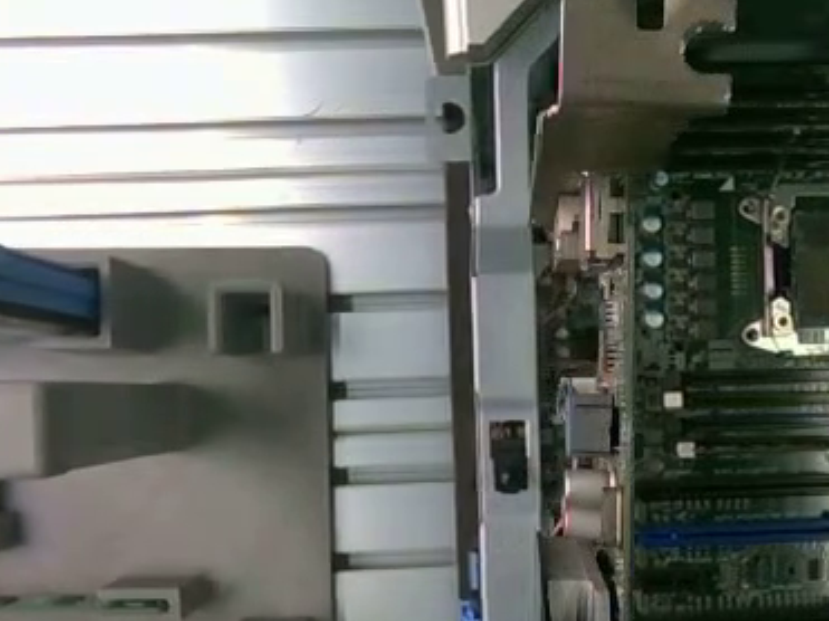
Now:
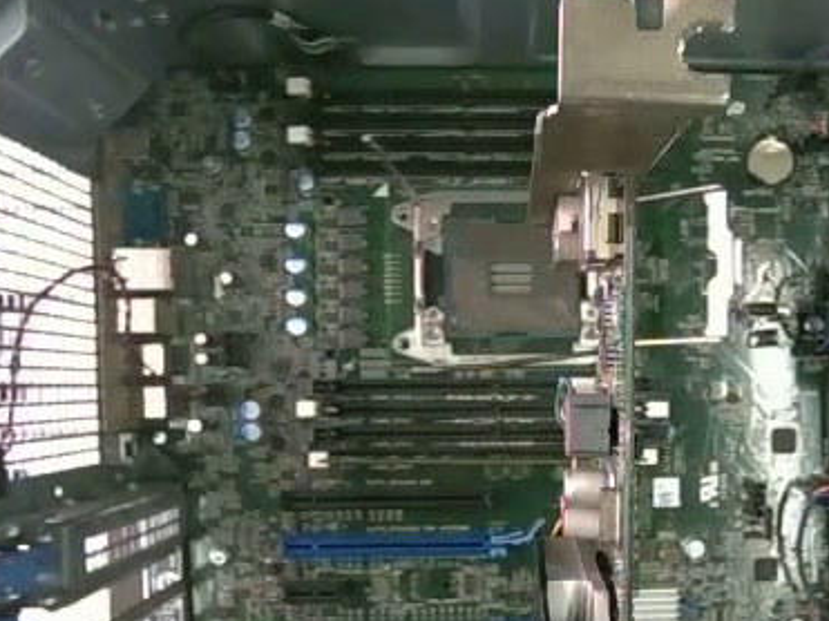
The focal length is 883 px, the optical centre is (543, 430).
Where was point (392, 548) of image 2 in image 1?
[740, 536]
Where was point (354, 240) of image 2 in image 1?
[704, 233]
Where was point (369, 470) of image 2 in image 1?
[718, 459]
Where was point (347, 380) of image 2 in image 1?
[696, 372]
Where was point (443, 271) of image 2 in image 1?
[790, 263]
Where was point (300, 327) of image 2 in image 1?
[657, 320]
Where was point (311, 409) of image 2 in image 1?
[678, 401]
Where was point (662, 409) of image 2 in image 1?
out of view
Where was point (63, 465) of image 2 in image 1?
hidden
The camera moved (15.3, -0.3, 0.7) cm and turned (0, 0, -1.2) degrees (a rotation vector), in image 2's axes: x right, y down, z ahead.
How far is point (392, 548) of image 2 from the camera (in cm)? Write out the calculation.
Same point in image 1: (740, 536)
Lens distortion: small
With the camera's turn undone = (740, 536) rotated by (0, 0, 1.2) degrees = (738, 540)
Disparity in x = 738 - 392 = 346 px
Pixels from centre = 738 - 543 = 195 px
Depth = (focal length * move right - pixels from centre * move ahead) / disparity = (883 * 15.3 - 195 * 0.7) / 346 = (13509.9 - 136.5) / 346 = 13373.4 / 346 = 38.7 cm
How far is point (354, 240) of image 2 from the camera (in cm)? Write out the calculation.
Same point in image 1: (704, 233)
Lens distortion: small
With the camera's turn undone = (704, 233) rotated by (0, 0, 1.2) degrees = (708, 236)
Disparity in x = 708 - 354 = 354 px
Pixels from centre = 708 - 543 = 165 px
Depth = (focal length * move right - pixels from centre * move ahead) / disparity = (883 * 15.3 - 165 * 0.7) / 354 = (13509.9 - 115.5) / 354 = 13394.4 / 354 = 37.8 cm
